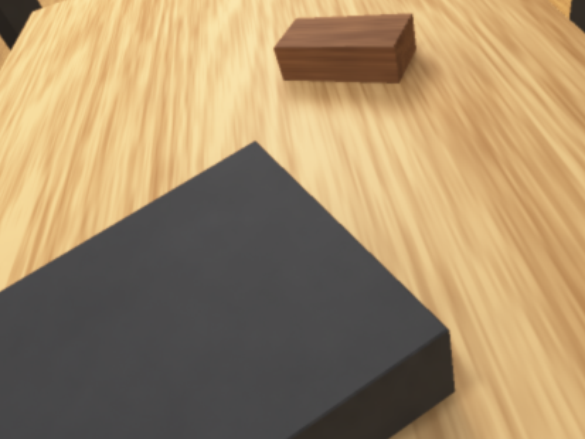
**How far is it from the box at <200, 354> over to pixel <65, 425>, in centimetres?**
6.1 centimetres

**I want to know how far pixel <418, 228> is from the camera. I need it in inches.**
11.9 inches

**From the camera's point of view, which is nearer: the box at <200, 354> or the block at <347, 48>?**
the box

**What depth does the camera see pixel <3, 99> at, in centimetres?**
56.4 centimetres

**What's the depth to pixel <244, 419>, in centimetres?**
19.4 centimetres

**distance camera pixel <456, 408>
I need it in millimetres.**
232 millimetres

